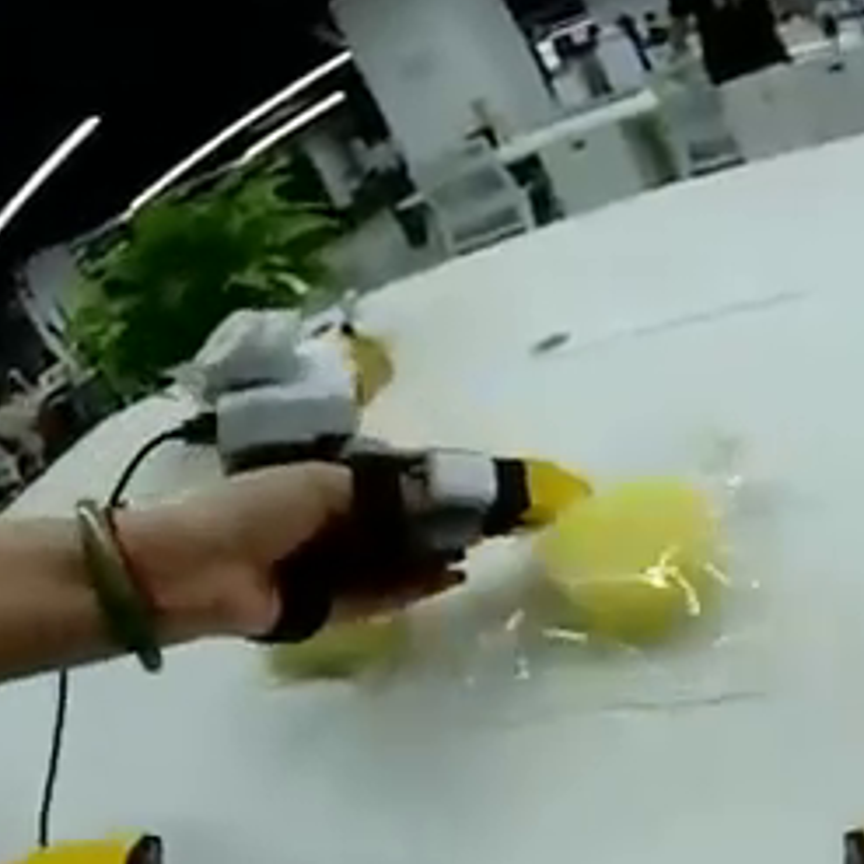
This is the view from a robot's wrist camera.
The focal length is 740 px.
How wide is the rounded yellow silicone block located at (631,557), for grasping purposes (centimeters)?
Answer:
7.4
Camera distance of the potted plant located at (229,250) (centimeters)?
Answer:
82.5
